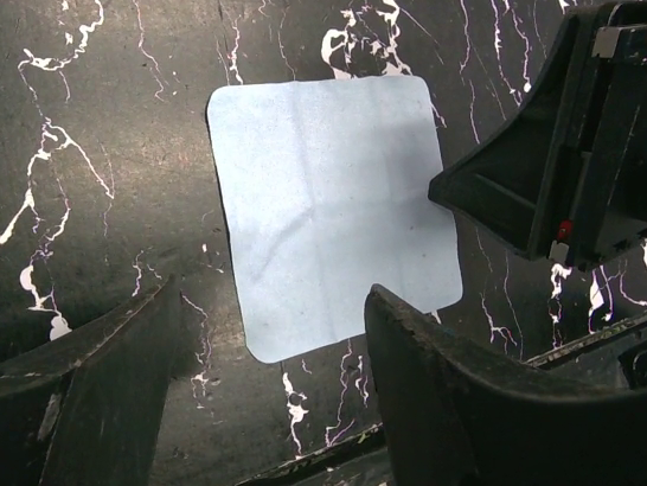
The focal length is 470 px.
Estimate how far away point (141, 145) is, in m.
0.21
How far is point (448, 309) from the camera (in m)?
0.27
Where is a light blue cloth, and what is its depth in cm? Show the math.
Position in the image: (327, 164)
Endpoints: (315, 82), (358, 335)
Size in the image = sqrt((358 - 315)^2 + (335 - 82)^2) = 257 px
Physical size: about 13.5 cm
Distance from the camera = focal length * physical size / size in the image = 470 * 13.5 / 257 = 24.7 cm
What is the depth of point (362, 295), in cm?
24.9
